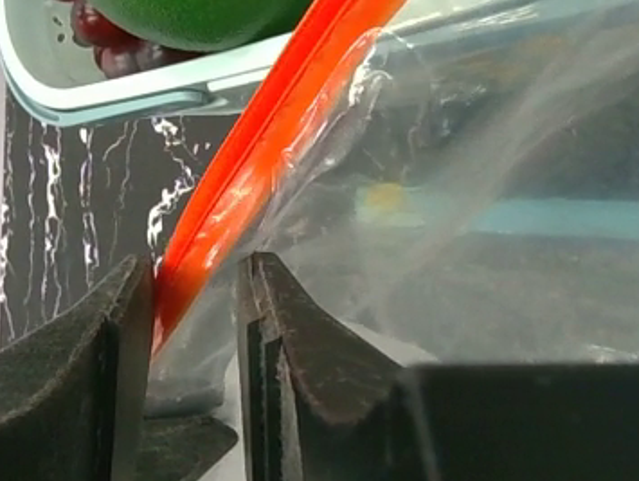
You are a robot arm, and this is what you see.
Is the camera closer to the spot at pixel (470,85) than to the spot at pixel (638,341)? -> Yep
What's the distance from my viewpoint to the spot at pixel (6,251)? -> About 63.9 cm.
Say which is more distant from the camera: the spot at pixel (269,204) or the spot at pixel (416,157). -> Probably the spot at pixel (416,157).
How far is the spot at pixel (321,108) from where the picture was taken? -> It's 12.1 cm away.
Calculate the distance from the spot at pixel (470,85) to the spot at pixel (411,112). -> About 1.3 cm, straight-line.
